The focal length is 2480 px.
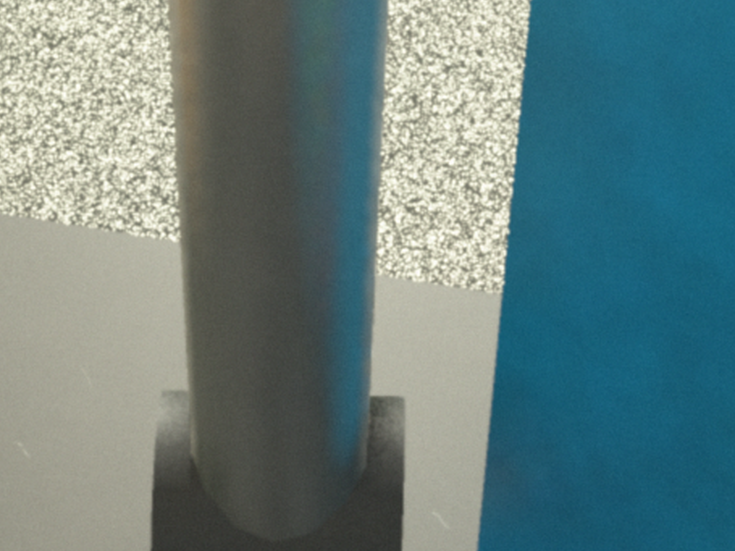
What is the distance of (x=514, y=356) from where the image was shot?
1107 millimetres

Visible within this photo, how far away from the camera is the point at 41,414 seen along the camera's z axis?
4.529 ft

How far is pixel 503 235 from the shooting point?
2.610m

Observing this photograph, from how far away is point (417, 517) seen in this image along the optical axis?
1337mm

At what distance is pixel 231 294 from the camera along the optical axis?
3.117 feet

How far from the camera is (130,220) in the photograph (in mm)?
2610

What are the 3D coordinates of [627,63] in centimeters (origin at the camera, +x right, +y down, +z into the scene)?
(10.0, -8.2, 95.5)

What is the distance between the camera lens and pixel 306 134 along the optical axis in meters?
0.870

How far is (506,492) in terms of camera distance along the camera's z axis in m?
1.172

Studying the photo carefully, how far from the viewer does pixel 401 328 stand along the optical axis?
4.702 feet

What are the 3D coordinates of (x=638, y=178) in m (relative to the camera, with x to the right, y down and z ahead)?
(0.109, -0.039, 0.990)
